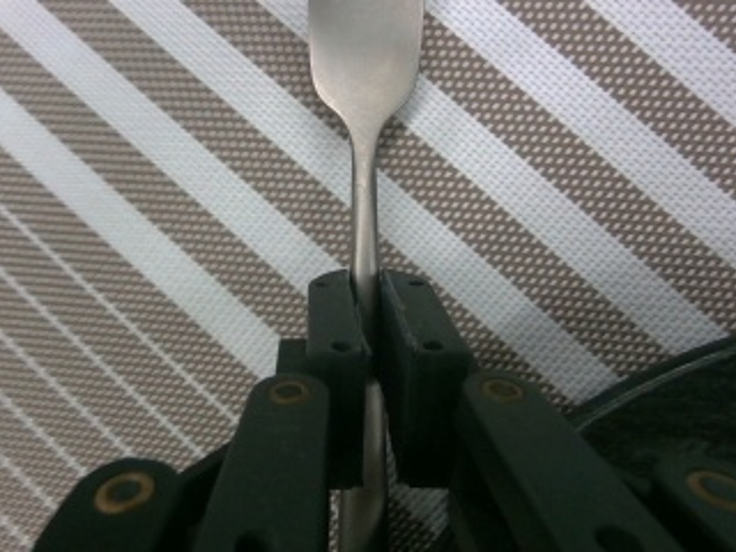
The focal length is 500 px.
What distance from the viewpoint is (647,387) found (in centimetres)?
8.0

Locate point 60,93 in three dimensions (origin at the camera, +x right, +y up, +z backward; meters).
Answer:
(-0.075, 0.045, -0.115)

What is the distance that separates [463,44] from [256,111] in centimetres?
5.0

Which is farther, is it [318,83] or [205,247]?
[205,247]

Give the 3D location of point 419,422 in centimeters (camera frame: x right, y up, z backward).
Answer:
(0.8, -2.2, -7.6)

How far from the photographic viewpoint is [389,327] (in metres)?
0.087

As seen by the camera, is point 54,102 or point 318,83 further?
point 54,102

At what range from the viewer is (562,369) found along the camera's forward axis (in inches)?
4.63

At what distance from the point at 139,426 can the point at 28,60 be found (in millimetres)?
95

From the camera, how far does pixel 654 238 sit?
11.6 cm

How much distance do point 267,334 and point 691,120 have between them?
10.6 centimetres

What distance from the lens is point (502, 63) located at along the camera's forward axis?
0.115m

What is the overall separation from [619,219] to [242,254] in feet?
0.283

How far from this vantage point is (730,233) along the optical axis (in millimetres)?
116

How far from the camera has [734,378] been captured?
0.081m

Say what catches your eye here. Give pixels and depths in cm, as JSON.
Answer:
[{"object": "striped placemat", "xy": [70, 231], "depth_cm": 11.7}, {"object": "silver fork", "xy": [362, 79], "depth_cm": 9.2}]

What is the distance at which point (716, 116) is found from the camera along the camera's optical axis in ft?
0.378
